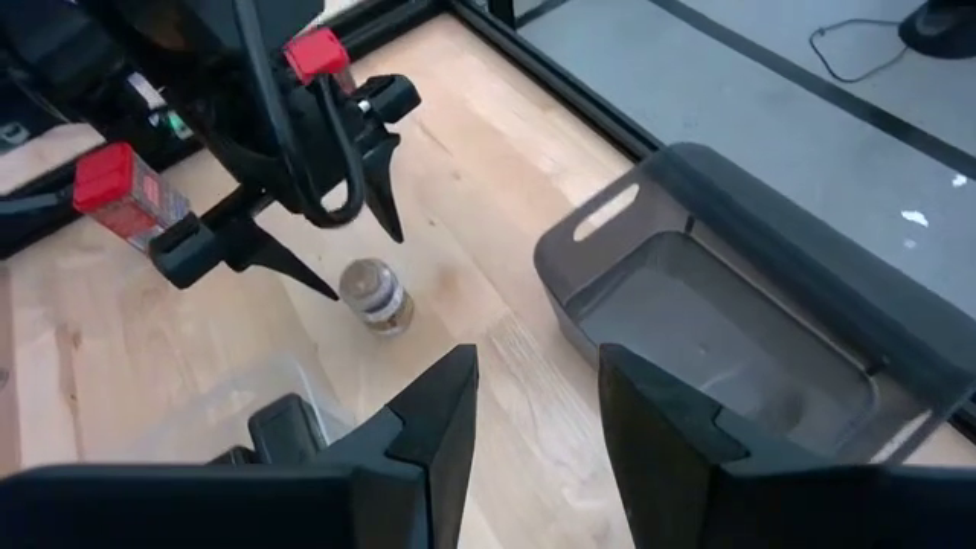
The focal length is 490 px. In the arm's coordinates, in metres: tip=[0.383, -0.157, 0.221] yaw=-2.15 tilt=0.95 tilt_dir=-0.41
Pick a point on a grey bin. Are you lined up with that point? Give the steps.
Grey bin: pixel (717, 305)
Spot straight below the gripper: (591, 503)
Error right in the picture ≈ 0.099 m
Error up in the picture ≈ 0.122 m
Picture right, in the arm's axes = (cos(yaw), sin(yaw)) = (cos(-2.15), sin(-2.15)) = (-0.547, -0.837)
Picture up, in the arm's axes = (-sin(yaw), cos(yaw)) = (0.837, -0.547)
Move = error right · picture right + error up · picture up = 0.099 · (-0.547, -0.837) + 0.122 · (0.837, -0.547) = (0.048, -0.150) m
New position = tip + move = (0.383, -0.157) + (0.048, -0.150) = (0.431, -0.307) m
Length of the move = √(0.048² + (-0.150)²) = 0.157 m
Lined up (within 0.02 m)? 0.157 ≥ 0.02, so no
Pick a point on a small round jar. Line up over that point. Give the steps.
Small round jar: pixel (375, 293)
Spot straight below the gripper: (591, 503)
Error right in the picture ≈ -0.126 m
Error up in the picture ≈ 0.123 m
Picture right, in the arm's axes = (cos(yaw), sin(yaw)) = (cos(-2.15), sin(-2.15)) = (-0.547, -0.837)
Picture up, in the arm's axes = (-sin(yaw), cos(yaw)) = (0.837, -0.547)
Move = error right · picture right + error up · picture up = -0.126 · (-0.547, -0.837) + 0.123 · (0.837, -0.547) = (0.172, 0.038) m
New position = tip + move = (0.383, -0.157) + (0.172, 0.038) = (0.555, -0.119) m
Length of the move = √(0.172² + 0.038²) = 0.176 m
Lined up already (within 0.02 m)? 0.176 ≥ 0.02, so no
